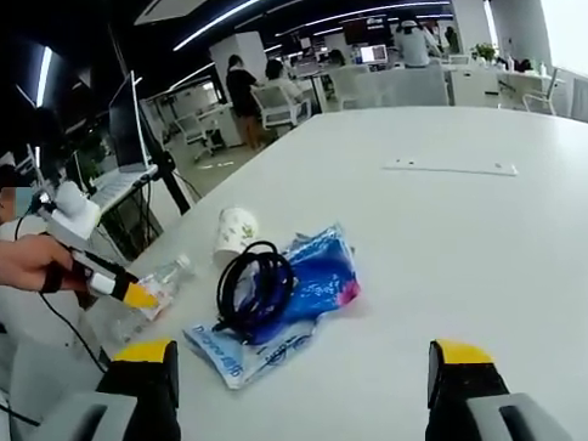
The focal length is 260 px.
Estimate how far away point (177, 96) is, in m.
4.604
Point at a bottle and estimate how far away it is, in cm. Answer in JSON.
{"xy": [167, 280], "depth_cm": 34.6}
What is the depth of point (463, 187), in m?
0.383
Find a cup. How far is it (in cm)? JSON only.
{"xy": [237, 233], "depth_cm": 36.3}
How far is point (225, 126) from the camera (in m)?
4.090
